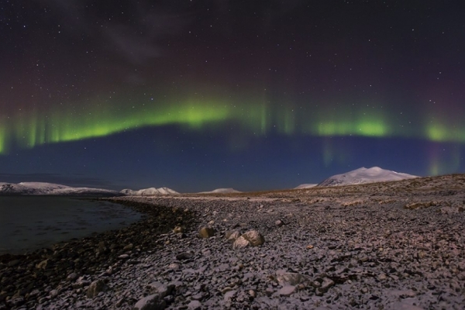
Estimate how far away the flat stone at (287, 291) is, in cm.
466.4
